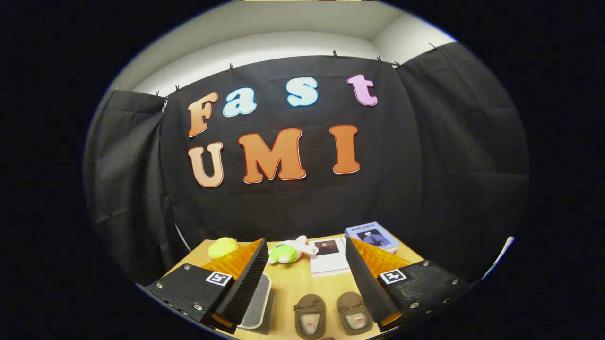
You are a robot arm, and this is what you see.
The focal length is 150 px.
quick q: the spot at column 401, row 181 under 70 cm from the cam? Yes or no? No.
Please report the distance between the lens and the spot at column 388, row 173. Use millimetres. 863 mm.
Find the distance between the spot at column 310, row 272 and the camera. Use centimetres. 51.1 cm.
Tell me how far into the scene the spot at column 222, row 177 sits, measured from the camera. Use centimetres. 85.4 cm.
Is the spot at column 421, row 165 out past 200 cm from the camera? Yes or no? No.
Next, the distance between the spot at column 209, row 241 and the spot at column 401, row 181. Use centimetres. 133.3 cm.
